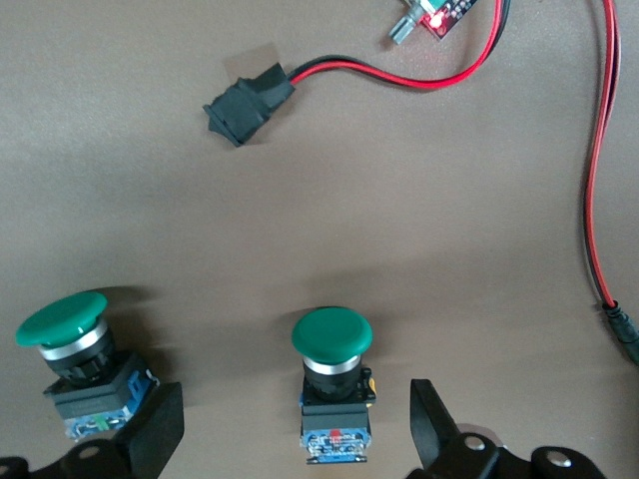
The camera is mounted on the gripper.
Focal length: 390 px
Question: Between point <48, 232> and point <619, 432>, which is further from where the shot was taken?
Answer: point <619, 432>

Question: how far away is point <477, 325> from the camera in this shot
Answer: roughly 20.6 centimetres

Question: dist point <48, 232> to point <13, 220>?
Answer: roughly 1.7 centimetres

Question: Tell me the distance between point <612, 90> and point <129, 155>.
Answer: roughly 21.7 centimetres

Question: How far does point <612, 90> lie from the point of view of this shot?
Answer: roughly 16.8 centimetres

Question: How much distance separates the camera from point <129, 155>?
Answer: roughly 17.7 centimetres

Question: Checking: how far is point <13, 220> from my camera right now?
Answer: roughly 18.7 centimetres

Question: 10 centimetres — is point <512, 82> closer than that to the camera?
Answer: no

